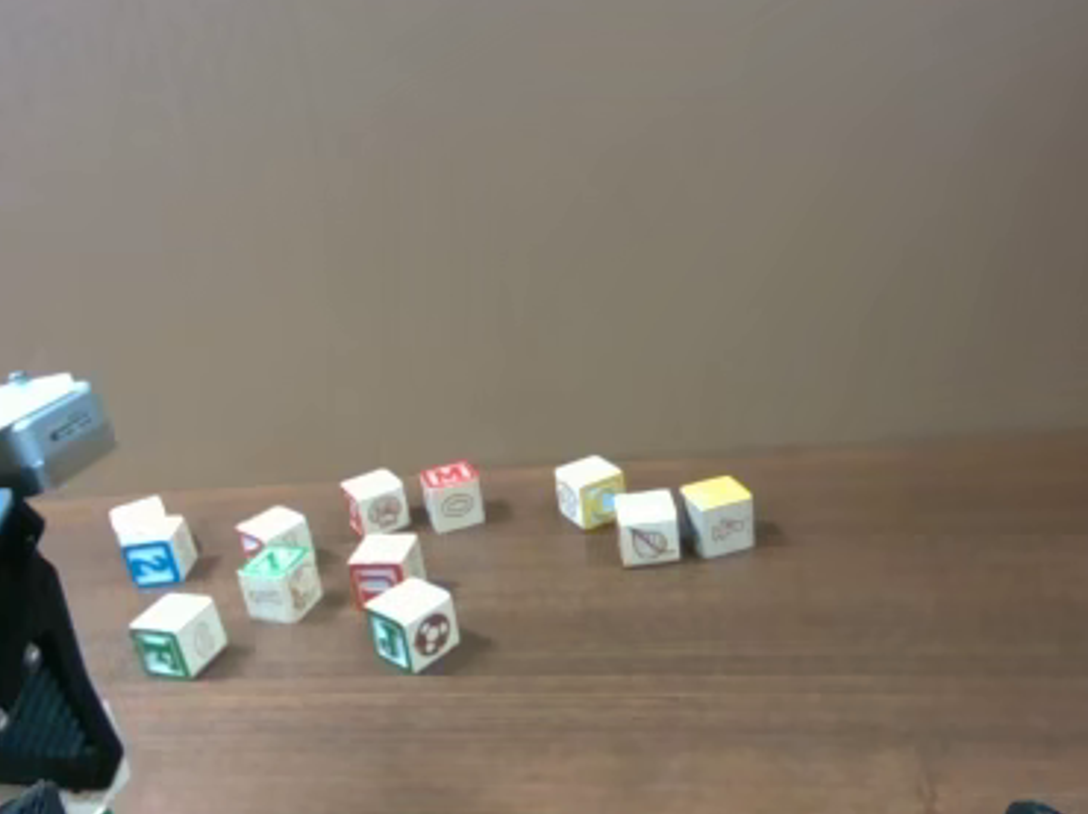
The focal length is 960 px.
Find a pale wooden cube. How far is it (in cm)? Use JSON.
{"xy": [410, 612], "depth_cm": 44.2}
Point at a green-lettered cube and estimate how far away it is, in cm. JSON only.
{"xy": [280, 583], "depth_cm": 49.4}
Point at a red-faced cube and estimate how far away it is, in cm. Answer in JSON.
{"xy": [383, 559], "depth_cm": 48.9}
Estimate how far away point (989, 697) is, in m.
0.378
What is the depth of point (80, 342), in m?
0.651
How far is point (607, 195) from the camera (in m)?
0.565
